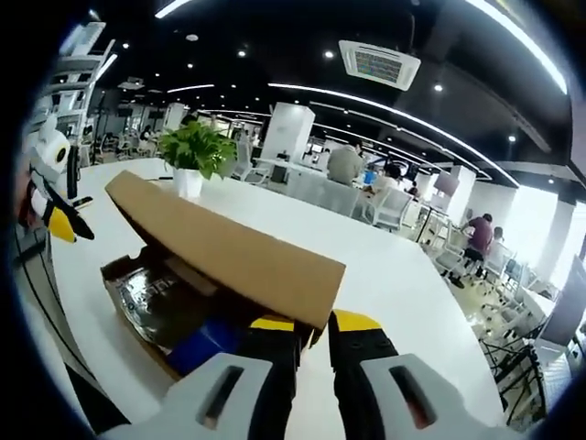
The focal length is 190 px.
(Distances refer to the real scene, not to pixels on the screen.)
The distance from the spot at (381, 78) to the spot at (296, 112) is 342 cm.
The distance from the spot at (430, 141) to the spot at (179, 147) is 620 cm.
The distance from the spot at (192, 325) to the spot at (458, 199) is 716 cm.
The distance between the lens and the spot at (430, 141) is 456 cm.
